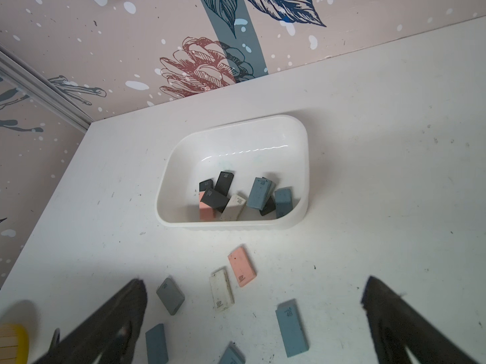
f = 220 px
Operator: For a person standing where the camera is and facing the same way, which hand, left or right, is farther from the grey eraser at pixel [170, 295]?
Robot: Right
Operator: If I draw an arrow from the white eraser at pixel [221, 289] to the gripper, does it point left or right?
Robot: Right
Operator: Someone who gets it right says the grey eraser at pixel [170, 295] is on which side of the gripper in the camera view, right or left?
Robot: Left
